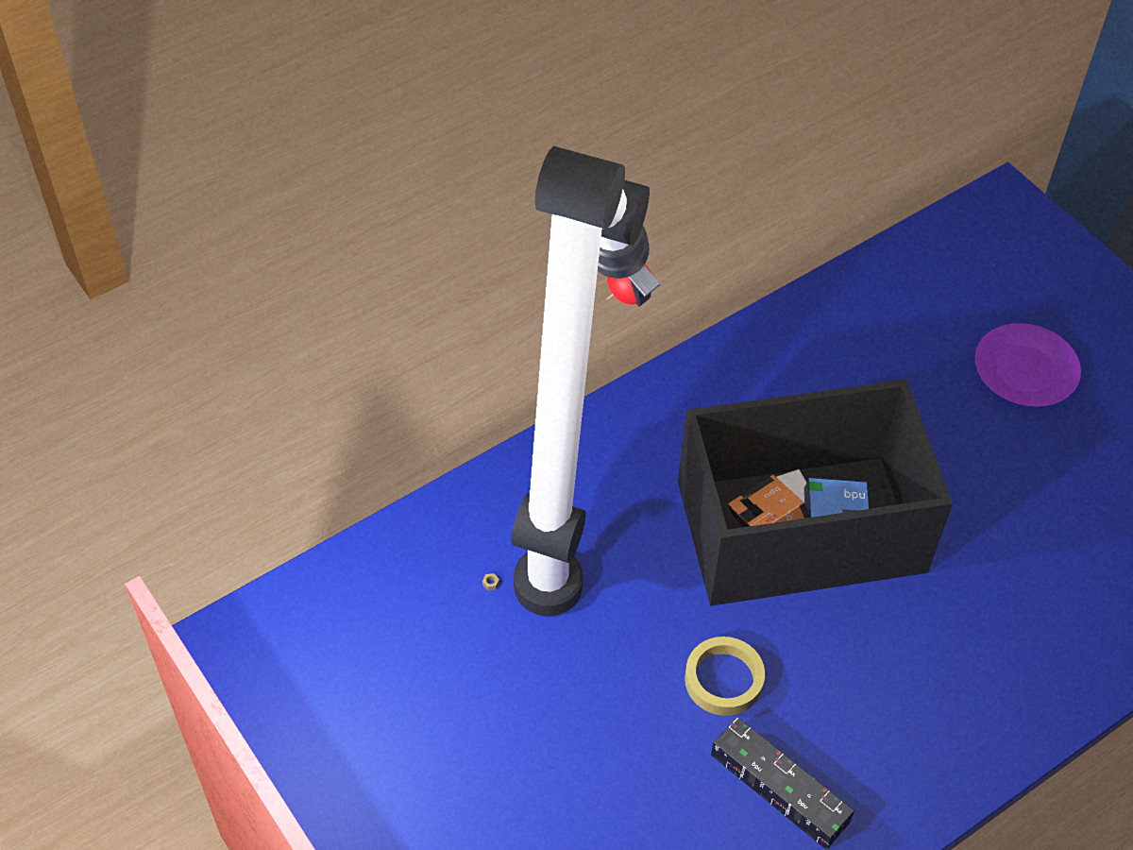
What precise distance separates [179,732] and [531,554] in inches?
38.98

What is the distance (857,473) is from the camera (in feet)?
7.924

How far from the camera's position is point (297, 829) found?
6.470 ft

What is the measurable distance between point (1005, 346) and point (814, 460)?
37.1cm

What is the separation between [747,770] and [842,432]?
19.78 inches

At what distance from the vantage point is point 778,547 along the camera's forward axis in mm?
2198

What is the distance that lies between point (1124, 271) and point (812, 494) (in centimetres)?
69.6

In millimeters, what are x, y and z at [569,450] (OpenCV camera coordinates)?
(4, 31, 2053)

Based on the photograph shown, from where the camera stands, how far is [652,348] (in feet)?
11.173

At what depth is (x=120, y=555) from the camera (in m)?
3.113

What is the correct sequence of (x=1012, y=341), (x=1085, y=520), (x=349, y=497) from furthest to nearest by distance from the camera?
(x=349, y=497)
(x=1012, y=341)
(x=1085, y=520)

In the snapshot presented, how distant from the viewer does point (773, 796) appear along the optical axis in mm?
2109

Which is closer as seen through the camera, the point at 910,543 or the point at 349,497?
the point at 910,543

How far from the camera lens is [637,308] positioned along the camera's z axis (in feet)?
11.365

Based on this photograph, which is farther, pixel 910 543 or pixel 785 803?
pixel 910 543

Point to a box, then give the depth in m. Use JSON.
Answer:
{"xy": [782, 783], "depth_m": 2.105}

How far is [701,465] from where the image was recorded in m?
2.220

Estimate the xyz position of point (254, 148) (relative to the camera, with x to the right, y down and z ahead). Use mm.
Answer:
(-667, -590, 3707)
